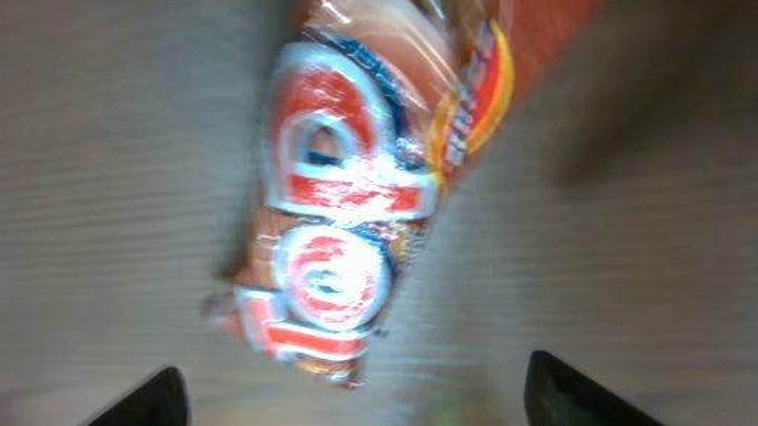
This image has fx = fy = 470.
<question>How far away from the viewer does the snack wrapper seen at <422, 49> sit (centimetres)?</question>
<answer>6.9</answer>
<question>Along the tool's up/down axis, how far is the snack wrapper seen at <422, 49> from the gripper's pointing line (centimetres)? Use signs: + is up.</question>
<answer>6.7</answer>
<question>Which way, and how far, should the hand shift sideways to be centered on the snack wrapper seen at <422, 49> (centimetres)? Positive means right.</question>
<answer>1.2</answer>
